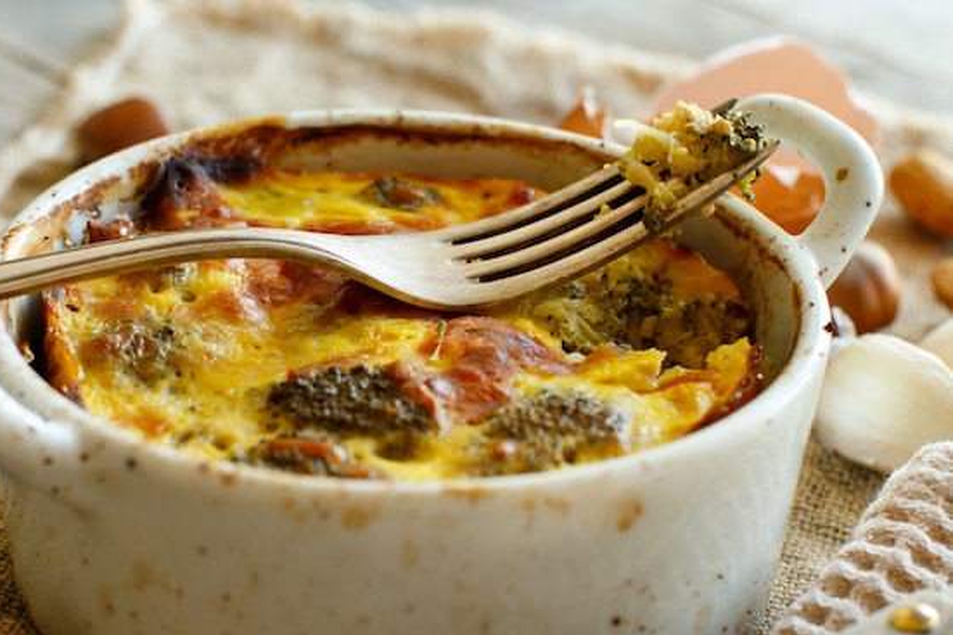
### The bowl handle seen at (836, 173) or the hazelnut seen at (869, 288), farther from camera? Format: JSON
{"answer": "hazelnut"}

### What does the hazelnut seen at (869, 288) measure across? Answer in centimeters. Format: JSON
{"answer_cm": 1.8}

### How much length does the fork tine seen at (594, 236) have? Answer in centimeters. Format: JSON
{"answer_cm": 5.3}

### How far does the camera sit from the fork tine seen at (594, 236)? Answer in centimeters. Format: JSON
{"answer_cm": 30.5}

